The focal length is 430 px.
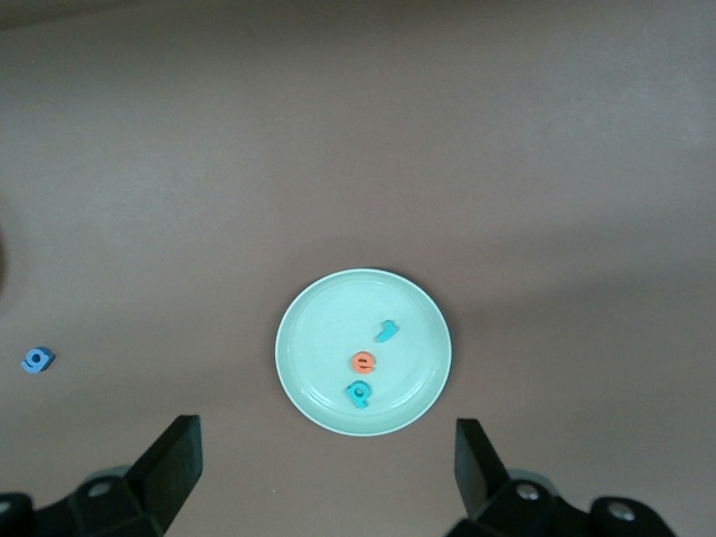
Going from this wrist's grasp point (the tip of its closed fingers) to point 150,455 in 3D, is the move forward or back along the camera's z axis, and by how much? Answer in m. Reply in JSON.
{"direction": "back", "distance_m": 0.043}

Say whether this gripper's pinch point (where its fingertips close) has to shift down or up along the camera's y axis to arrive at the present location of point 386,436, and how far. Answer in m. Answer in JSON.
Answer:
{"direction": "down", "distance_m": 0.144}

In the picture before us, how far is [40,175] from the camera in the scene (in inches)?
19.07

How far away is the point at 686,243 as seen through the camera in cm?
48.5

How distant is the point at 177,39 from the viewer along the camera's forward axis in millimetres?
459

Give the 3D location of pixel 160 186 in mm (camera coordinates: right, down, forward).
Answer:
(-225, -94, 484)

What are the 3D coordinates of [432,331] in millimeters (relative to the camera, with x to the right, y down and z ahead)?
(81, 70, 493)

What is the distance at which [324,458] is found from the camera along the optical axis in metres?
0.535

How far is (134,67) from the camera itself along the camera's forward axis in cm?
46.5

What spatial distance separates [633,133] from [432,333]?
310mm

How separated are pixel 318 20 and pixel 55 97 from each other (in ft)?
0.986

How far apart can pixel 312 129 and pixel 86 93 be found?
0.824 ft

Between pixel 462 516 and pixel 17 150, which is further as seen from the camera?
pixel 462 516

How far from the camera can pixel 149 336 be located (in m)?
0.513

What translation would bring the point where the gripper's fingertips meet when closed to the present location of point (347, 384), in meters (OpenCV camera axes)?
(-0.005, 0.076, 0.350)

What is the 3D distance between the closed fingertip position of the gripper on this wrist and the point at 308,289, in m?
0.318

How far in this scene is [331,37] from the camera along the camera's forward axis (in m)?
0.456

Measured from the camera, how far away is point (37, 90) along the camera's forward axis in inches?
18.51

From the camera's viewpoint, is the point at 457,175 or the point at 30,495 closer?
the point at 457,175

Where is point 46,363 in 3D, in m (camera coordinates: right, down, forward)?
(-0.377, 0.111, 0.513)

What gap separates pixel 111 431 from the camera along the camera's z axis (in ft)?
1.751

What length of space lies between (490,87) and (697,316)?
35.5cm

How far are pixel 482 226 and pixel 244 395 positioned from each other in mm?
345

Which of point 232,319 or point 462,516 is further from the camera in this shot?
point 462,516

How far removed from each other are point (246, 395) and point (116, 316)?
180 millimetres
